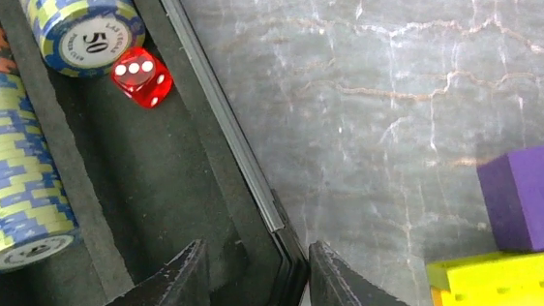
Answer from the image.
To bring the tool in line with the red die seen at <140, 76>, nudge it left.
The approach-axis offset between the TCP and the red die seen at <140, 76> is 6.2 cm.
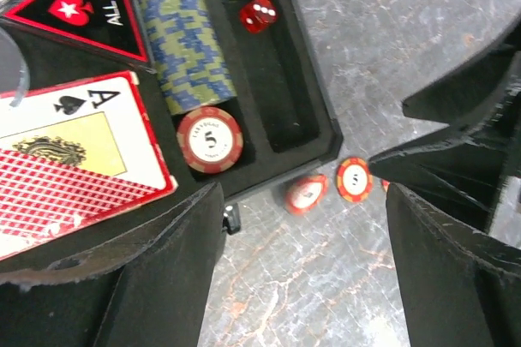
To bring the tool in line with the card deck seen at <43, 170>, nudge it left.
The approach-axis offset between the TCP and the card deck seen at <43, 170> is 1.4 cm.
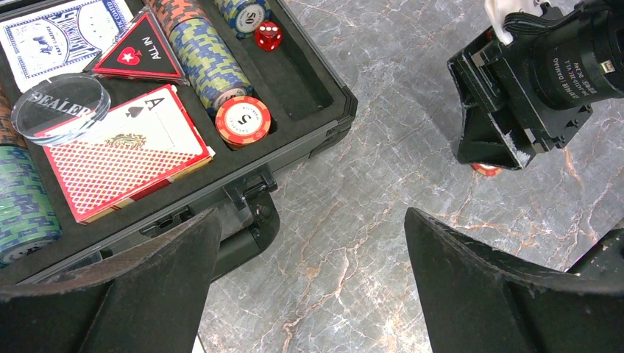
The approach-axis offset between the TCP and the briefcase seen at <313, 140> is 9.9 cm.
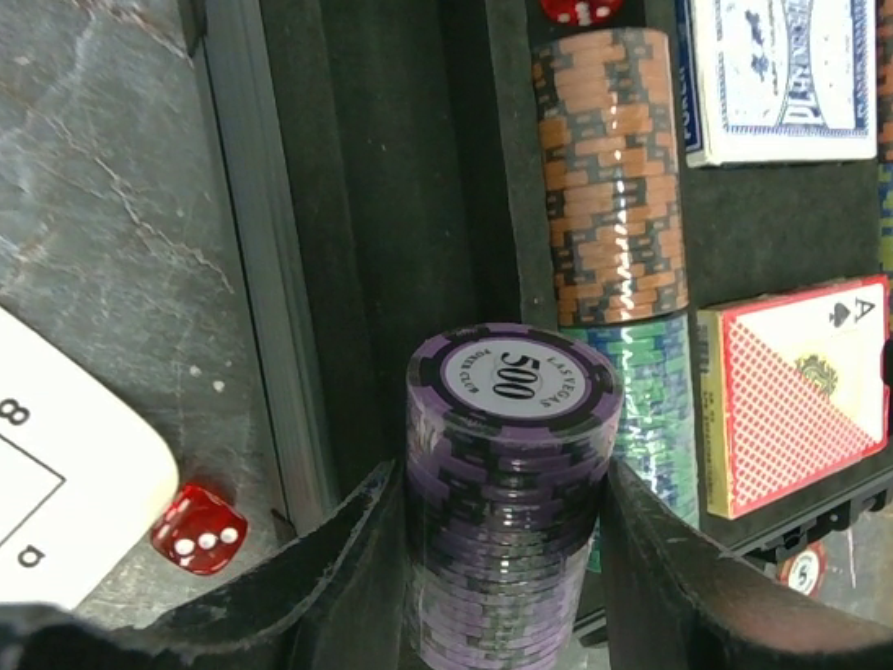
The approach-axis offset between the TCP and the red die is 0.5 cm.
